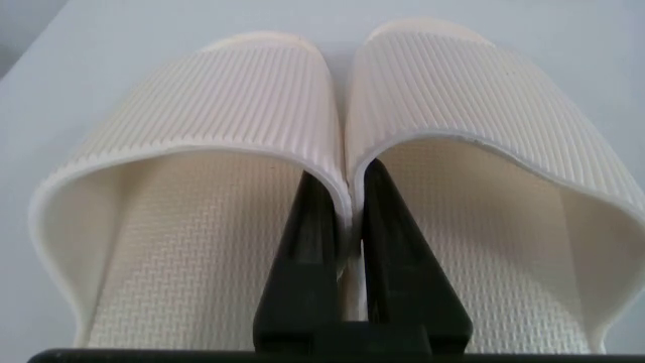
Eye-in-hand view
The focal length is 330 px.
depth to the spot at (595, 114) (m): 0.23
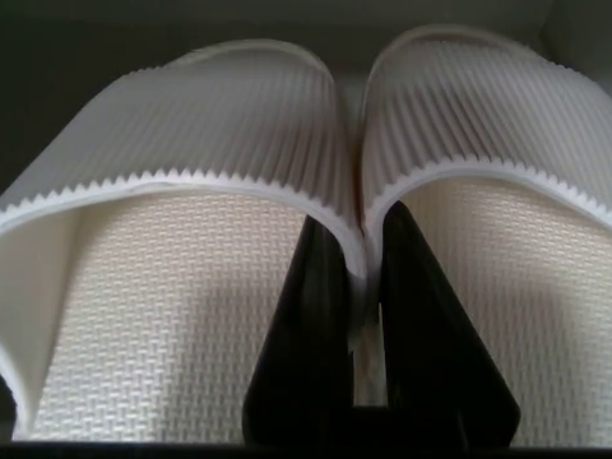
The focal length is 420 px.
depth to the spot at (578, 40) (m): 0.25
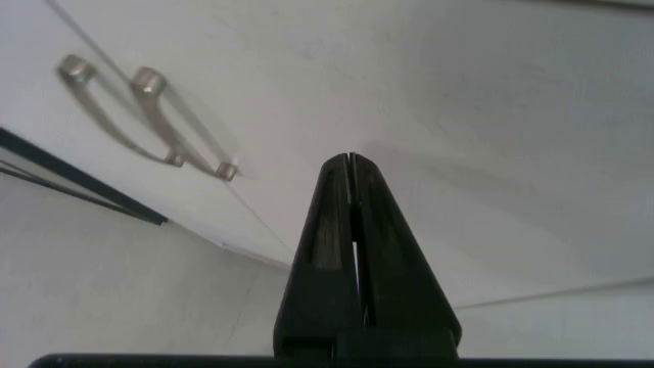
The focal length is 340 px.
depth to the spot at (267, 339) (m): 0.77
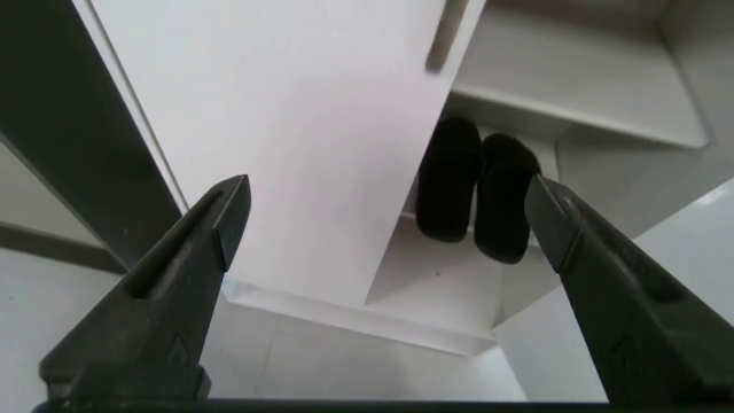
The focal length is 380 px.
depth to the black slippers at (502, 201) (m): 0.53
